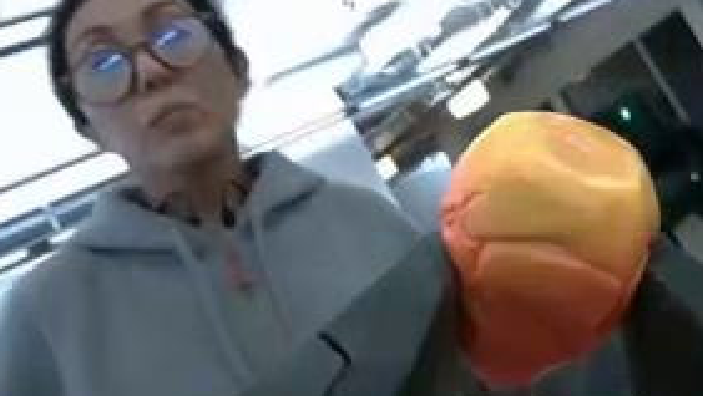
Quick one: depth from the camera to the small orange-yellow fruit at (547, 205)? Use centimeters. 8.9 centimeters
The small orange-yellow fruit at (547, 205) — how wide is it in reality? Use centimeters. 2.3 centimeters
